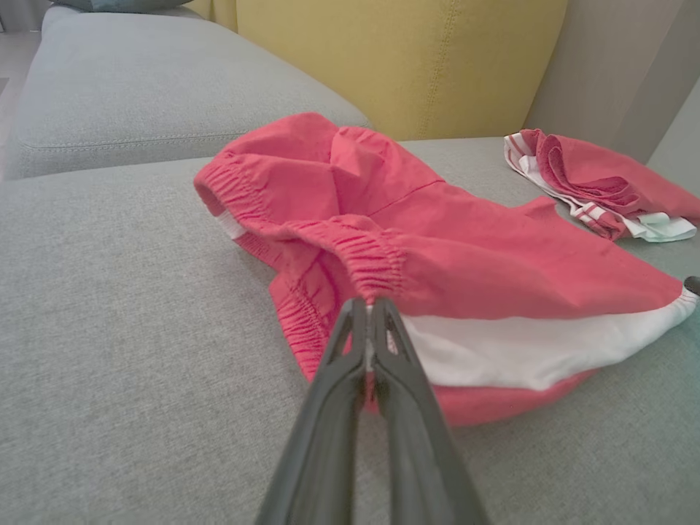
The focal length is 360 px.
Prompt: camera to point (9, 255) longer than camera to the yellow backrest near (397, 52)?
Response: no

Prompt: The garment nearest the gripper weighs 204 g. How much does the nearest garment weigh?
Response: 204 g

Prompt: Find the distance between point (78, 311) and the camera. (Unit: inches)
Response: 7

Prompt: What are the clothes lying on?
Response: The clothes are lying on a grey sofa seat.

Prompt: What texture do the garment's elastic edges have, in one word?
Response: Gathered

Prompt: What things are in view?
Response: Red and white clothes, grey sofa, yellow cushion, gripper

